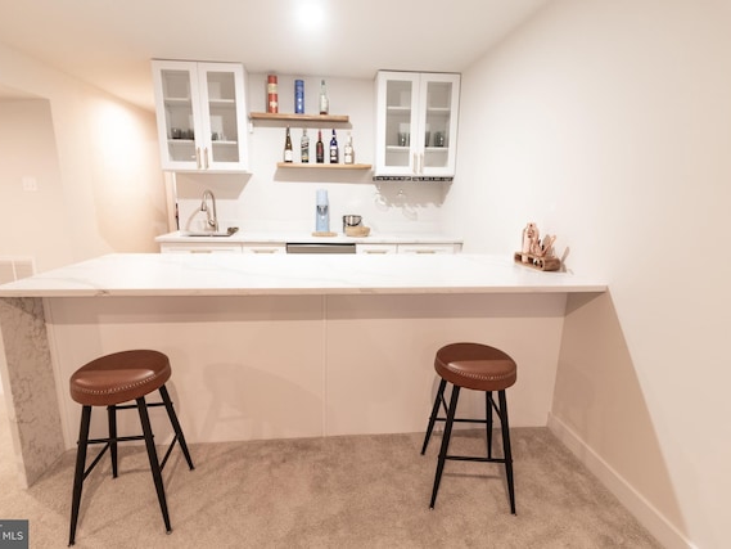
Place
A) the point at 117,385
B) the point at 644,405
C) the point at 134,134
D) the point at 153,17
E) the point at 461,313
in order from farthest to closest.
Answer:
the point at 134,134 → the point at 153,17 → the point at 461,313 → the point at 644,405 → the point at 117,385

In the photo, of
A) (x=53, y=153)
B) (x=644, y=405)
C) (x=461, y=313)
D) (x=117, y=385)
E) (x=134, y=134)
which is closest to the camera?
(x=117, y=385)

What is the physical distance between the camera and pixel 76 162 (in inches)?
136

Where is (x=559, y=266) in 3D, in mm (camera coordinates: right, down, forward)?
(978, -39, 1986)

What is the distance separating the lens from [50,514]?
1458mm

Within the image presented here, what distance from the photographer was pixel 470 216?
10.8 ft

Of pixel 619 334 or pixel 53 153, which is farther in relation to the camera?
pixel 53 153

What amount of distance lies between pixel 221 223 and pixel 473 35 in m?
2.72

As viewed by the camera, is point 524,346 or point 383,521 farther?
point 524,346

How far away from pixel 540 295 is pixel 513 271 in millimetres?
201

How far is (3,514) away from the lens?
1.45 metres

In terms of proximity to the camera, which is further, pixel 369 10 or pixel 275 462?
pixel 369 10

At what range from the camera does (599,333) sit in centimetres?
178

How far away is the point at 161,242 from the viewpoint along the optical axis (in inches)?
129

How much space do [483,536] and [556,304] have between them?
1.13 meters

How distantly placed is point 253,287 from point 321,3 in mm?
1737

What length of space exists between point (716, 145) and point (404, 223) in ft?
9.47

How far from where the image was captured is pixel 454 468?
1.81 metres

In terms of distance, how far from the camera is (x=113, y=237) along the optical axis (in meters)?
4.07

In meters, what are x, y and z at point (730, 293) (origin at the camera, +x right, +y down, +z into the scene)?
(1.10, 0.06, 1.21)

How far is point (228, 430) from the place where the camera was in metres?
1.90

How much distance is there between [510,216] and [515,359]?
3.28 ft

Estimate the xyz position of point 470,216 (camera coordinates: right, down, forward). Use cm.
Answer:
(88, -49, 328)
